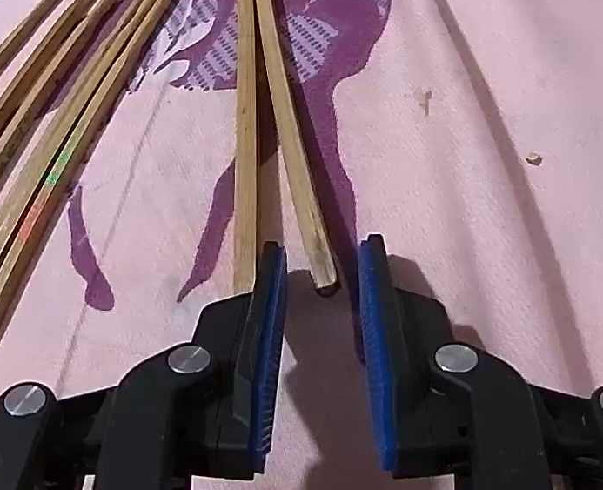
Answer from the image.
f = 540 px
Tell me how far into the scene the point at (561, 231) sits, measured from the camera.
11.7 cm
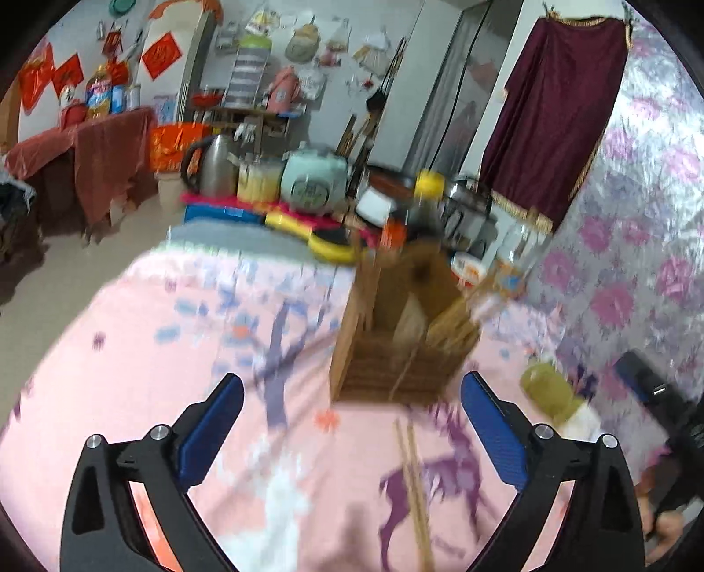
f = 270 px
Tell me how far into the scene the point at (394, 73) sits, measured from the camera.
156.3 cm
